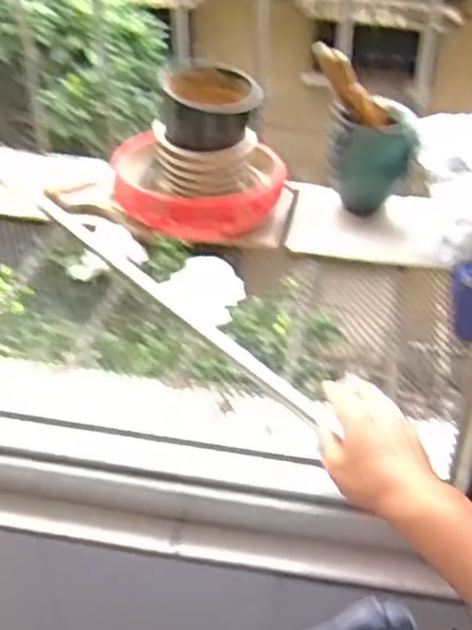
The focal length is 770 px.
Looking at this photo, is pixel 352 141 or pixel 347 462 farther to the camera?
pixel 352 141

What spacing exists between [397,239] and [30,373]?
0.52 meters

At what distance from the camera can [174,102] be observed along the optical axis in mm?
937

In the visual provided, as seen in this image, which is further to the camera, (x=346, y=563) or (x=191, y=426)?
(x=191, y=426)

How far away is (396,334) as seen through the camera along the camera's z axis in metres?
0.87

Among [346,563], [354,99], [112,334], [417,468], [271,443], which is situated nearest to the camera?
[417,468]

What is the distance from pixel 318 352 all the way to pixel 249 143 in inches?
12.03

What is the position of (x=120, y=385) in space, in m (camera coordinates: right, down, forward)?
(-0.113, 0.069, 0.789)

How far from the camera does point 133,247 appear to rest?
967 millimetres

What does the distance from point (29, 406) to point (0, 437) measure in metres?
0.04

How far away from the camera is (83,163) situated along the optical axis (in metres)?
1.20

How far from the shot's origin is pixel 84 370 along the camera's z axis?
808mm

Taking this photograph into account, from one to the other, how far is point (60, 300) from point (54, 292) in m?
0.02

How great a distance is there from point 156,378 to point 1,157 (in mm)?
544

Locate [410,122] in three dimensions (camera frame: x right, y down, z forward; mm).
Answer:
(227, -252, 983)

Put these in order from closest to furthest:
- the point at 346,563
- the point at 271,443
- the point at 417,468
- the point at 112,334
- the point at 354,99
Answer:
1. the point at 417,468
2. the point at 346,563
3. the point at 271,443
4. the point at 112,334
5. the point at 354,99

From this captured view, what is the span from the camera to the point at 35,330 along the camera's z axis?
0.88 m

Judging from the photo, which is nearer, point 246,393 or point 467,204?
point 246,393

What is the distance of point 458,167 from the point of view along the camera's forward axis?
894 millimetres

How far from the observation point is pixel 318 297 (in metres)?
0.95

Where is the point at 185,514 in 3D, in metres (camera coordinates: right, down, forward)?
(-0.040, 0.163, 0.660)

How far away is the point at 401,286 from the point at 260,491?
1.208ft

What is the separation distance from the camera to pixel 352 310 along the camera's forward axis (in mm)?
918
